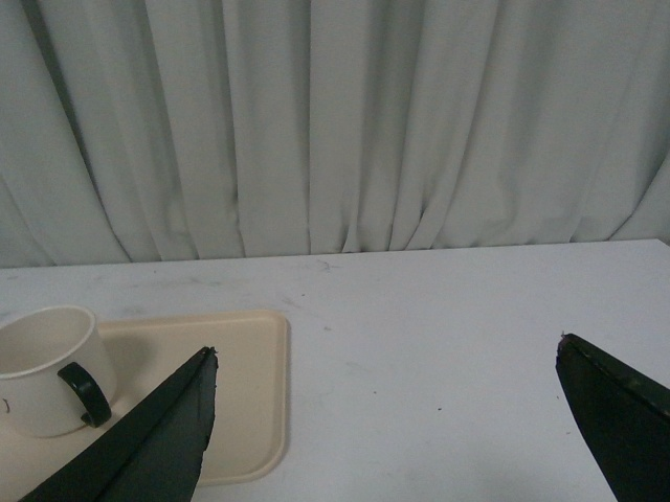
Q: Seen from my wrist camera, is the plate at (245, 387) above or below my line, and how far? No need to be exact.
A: 260 millimetres down
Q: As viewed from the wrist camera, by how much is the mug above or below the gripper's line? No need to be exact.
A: 178 millimetres down
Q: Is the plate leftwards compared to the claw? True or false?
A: True
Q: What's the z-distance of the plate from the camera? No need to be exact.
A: Roughly 425 millimetres
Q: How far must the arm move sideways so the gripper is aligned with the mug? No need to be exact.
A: 243 millimetres left
